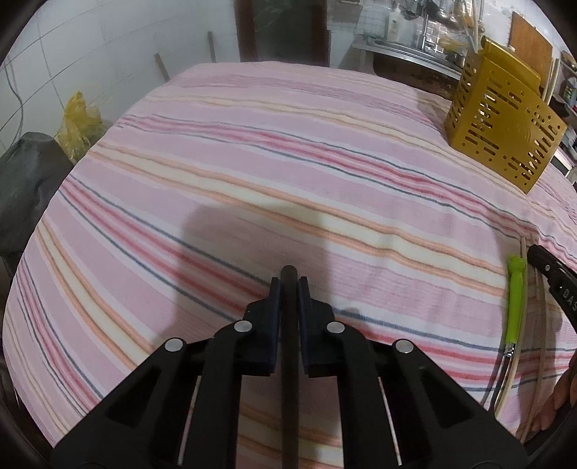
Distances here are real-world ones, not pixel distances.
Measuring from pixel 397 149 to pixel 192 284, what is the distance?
0.215 meters

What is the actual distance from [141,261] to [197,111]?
0.688ft

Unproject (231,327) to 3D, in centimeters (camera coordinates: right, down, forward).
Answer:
(-2.0, 3.5, 7.2)

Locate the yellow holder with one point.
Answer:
(505, 133)

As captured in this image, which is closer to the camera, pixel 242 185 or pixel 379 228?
pixel 379 228

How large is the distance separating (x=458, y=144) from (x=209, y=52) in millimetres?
1805

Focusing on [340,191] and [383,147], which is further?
[383,147]

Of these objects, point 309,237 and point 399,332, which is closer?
point 399,332

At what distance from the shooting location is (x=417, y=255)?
5.29 inches

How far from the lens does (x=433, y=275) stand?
0.411 ft

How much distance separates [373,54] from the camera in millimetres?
669

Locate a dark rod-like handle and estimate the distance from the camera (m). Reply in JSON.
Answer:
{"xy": [289, 356], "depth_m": 0.096}

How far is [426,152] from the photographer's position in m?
0.194

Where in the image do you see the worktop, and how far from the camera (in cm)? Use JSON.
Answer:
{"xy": [288, 162], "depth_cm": 18.3}

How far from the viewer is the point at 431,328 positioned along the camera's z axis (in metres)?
0.106

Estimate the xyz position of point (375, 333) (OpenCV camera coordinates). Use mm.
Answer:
(49, 58, 109)

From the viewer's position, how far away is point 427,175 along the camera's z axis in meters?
0.174

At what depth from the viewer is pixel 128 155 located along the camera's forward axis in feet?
0.667

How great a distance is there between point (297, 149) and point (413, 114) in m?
0.191

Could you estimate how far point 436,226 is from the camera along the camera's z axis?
0.478ft
